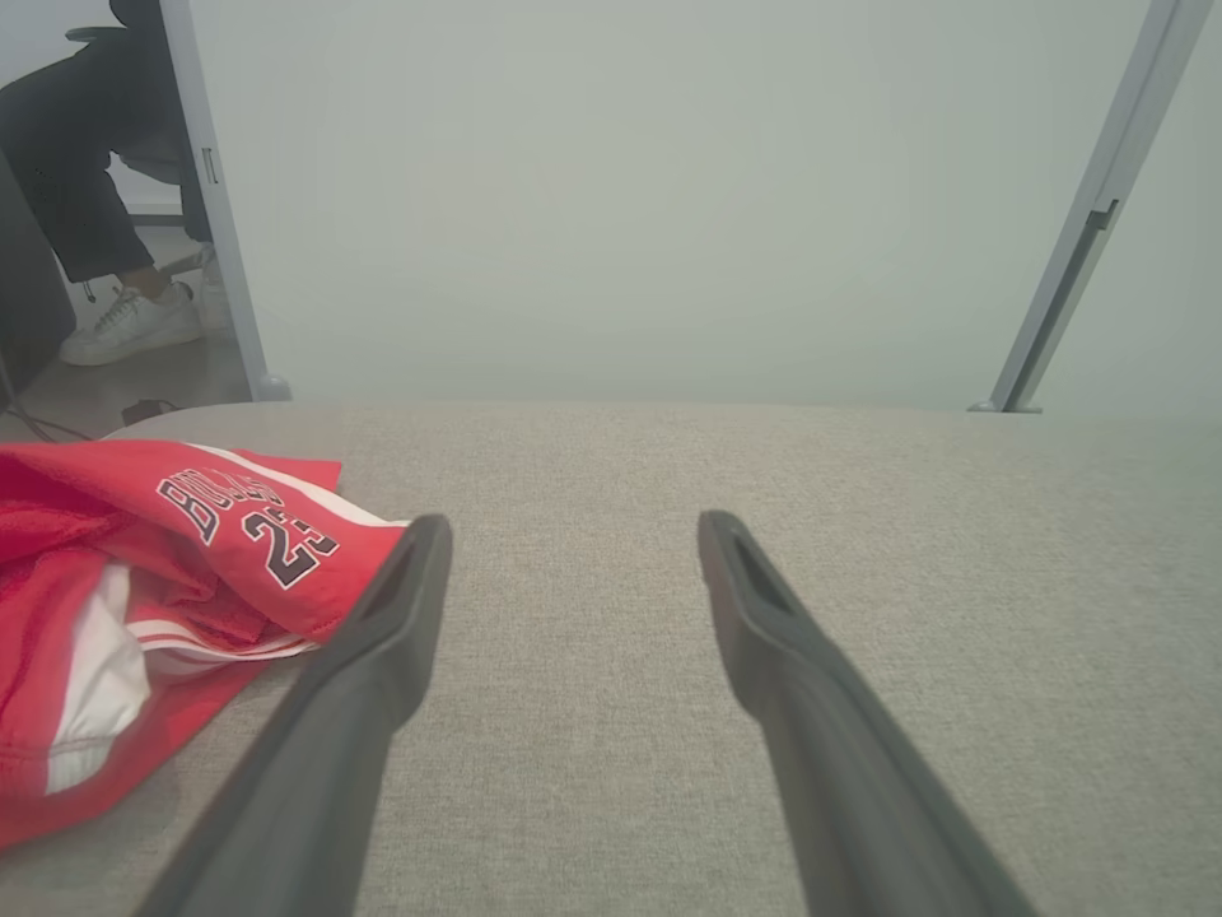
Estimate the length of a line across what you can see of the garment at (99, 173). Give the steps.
Real span ≈ 42.3 cm
Opposite edges: (72, 56), (122, 272)
Apparent span = √((122 − 72)² + (272 − 56)²) = 222 px
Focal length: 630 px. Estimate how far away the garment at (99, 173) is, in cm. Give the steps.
Depth = focal length × real span / apparent span = 630 × 42.3 / 222 = 120.0 cm
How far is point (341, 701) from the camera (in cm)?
7.0
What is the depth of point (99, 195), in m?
1.31
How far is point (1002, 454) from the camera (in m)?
0.45
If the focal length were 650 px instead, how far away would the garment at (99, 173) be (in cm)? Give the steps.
Depth = focal length × real span / apparent span = 650 × 42.3 / 222 = 123.9 cm
